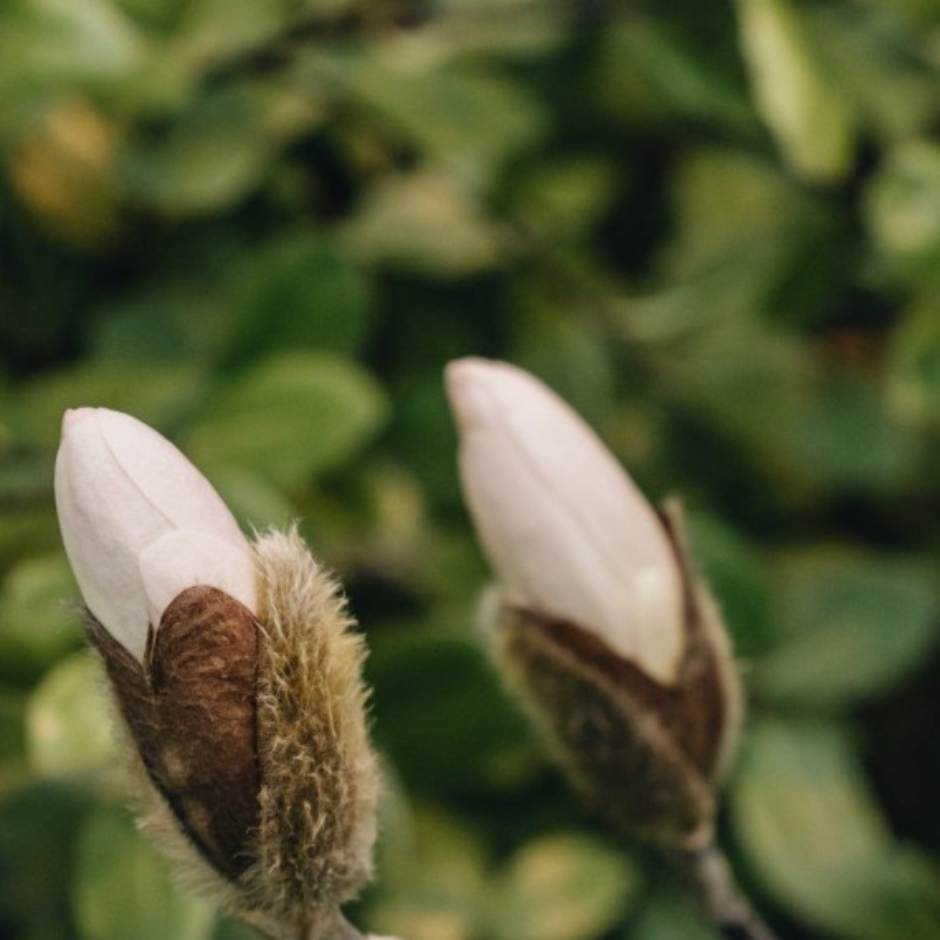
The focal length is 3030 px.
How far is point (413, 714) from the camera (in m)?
0.339
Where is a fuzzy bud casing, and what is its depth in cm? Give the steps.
Pixel: (225, 681)
Endpoints: (104, 413), (329, 922)
Size in pixels = √((329 − 104)² + (922 − 413)²) = 557 px
Actual size ≈ 4.2 cm
Depth = focal length × actual size ÷ size in pixels = 3030 × 4.2 ÷ 557 = 22.8 cm
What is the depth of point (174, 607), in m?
0.226
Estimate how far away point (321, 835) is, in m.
0.232
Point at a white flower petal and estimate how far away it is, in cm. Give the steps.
Pixel: (567, 516)
Endpoints: (455, 362), (674, 674)
Size in pixels = √((674 − 455)² + (674 − 362)²) = 381 px
Actual size ≈ 3.3 cm
Depth = focal length × actual size ÷ size in pixels = 3030 × 3.3 ÷ 381 = 26.2 cm
